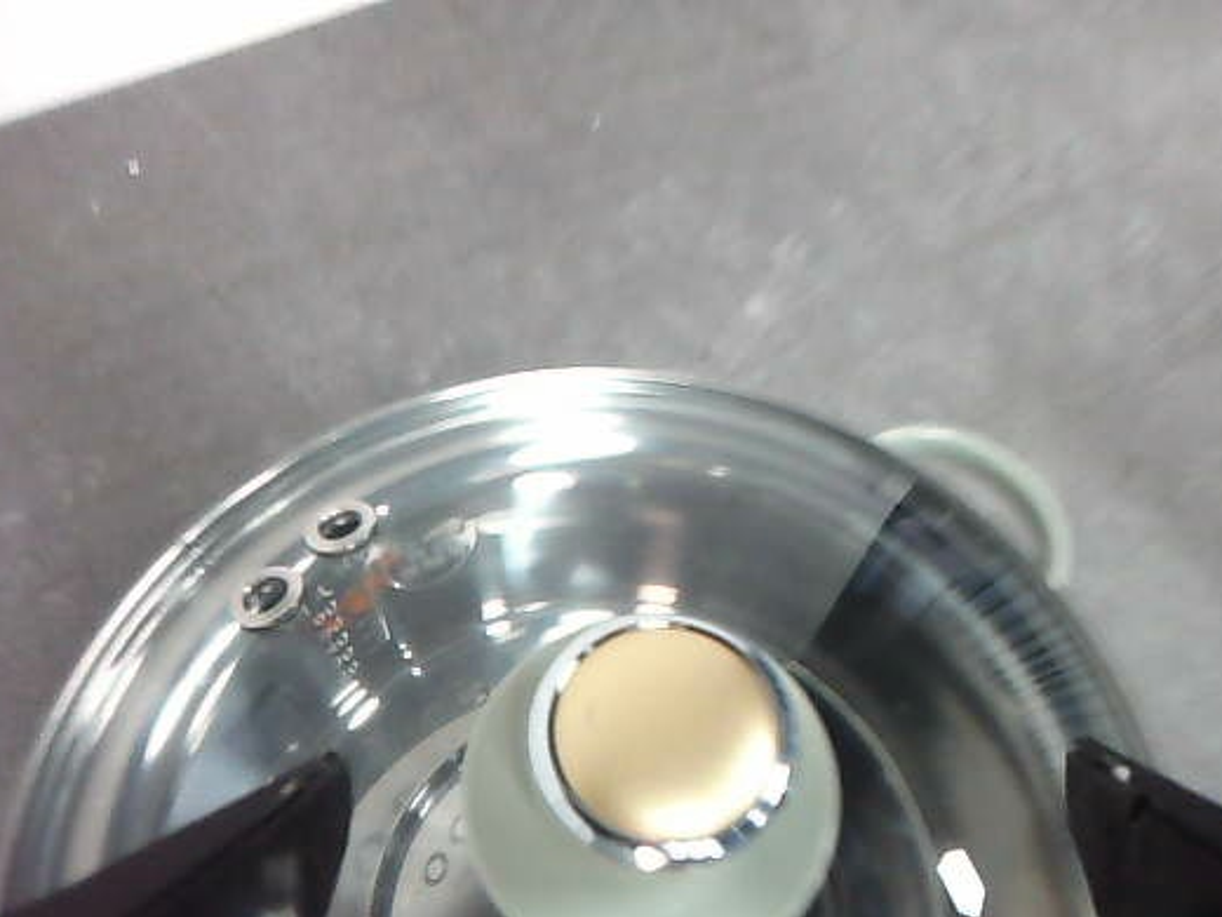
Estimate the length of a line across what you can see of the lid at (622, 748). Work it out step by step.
True size ≈ 25.4 cm
Edges: (38, 748), (1140, 748)
Size in pixels = 1140 - 38 = 1102 px
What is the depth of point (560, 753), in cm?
18.4
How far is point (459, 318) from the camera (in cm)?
47.5
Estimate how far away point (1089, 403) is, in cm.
49.4
